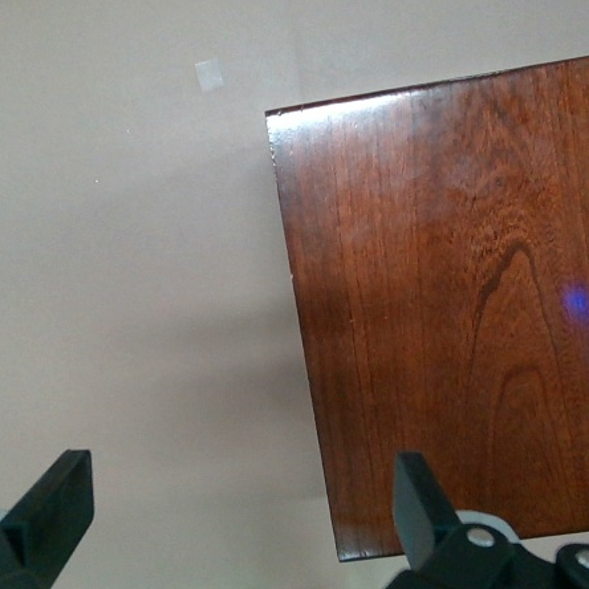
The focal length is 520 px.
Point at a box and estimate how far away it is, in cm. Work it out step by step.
Pixel: (484, 297)
Edges: (460, 80), (535, 536)
Size in the image = sqrt((535 - 460)^2 + (536 - 80)^2) = 462 px
Actual size ≈ 33.5 cm
Depth = focal length * actual size / size in the image = 520 * 33.5 / 462 = 37.7 cm
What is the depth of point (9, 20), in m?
0.527
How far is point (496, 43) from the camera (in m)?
0.518
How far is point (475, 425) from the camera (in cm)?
37.0
